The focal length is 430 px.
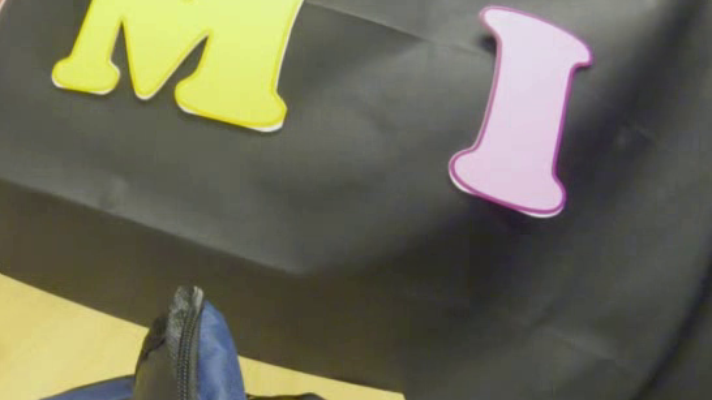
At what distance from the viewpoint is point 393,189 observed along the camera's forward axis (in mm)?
505

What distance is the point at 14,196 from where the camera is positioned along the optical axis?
18.41 inches

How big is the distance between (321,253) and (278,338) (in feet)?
0.551

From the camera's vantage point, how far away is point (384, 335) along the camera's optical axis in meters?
0.567

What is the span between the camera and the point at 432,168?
1.634 ft

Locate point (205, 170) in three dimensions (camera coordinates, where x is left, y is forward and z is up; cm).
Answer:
(18.8, 50.0, 4.6)

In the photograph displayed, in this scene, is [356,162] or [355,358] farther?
[355,358]

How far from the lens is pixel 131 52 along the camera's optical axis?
1.572ft

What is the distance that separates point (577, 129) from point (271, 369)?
583 mm

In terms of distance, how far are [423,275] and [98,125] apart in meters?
0.497

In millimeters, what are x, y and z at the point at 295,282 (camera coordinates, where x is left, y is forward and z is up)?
(77, 521, -120)

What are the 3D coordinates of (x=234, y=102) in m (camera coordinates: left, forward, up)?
(0.147, 0.496, 0.144)

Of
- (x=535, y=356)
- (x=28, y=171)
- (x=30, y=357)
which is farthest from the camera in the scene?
(x=535, y=356)

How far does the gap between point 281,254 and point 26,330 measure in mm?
373

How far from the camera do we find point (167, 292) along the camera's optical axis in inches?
20.43

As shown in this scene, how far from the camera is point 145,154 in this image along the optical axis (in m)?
0.493

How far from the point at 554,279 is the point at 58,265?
0.745m

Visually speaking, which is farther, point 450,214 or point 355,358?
point 355,358

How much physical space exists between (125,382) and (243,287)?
210 mm

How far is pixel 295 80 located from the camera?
49.6cm

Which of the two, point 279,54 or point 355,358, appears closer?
point 279,54

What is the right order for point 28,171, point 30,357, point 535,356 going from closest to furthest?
point 30,357
point 28,171
point 535,356

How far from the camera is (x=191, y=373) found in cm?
11.6
